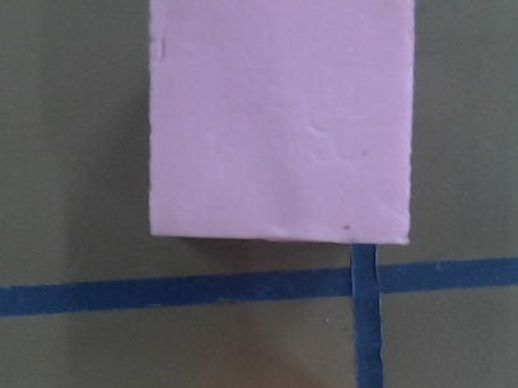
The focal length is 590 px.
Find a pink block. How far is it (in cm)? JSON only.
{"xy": [283, 80], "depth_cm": 13.9}
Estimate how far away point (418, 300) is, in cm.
20.4
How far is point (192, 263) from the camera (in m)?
0.197
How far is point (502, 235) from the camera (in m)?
0.206
